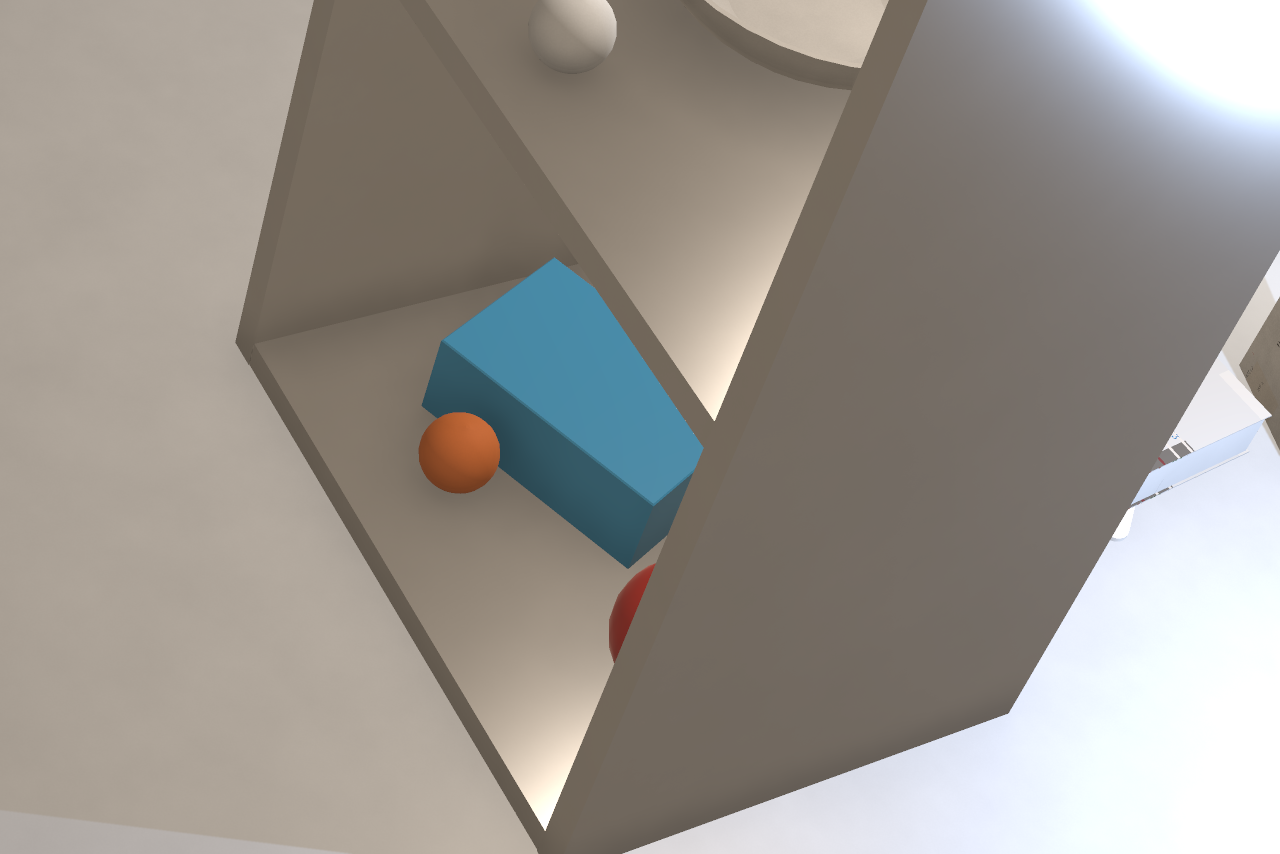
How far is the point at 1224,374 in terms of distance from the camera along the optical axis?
5.877 feet

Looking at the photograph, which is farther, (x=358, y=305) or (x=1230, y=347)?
(x=1230, y=347)

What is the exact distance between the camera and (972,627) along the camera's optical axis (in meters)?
1.52

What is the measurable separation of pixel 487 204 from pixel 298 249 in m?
0.12

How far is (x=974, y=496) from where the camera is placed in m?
1.40

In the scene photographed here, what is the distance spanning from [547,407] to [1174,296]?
37.7 cm

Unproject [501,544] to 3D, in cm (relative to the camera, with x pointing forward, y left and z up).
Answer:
(159.5, 7.2, -6.1)

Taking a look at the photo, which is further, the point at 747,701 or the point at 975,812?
the point at 975,812

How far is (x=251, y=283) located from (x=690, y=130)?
0.35 metres

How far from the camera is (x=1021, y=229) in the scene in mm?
1231

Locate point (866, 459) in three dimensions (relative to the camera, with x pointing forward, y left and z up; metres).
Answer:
(1.316, -0.098, -0.014)

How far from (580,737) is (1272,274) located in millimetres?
633

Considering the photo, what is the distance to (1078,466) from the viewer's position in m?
1.43

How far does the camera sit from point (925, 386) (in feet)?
4.24

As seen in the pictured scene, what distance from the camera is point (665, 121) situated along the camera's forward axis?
1.37 metres

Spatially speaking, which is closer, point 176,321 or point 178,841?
point 178,841

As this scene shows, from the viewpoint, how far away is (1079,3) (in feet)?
3.68

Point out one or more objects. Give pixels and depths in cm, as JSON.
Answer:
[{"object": "ball", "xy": [459, 452], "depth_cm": 157.9}]
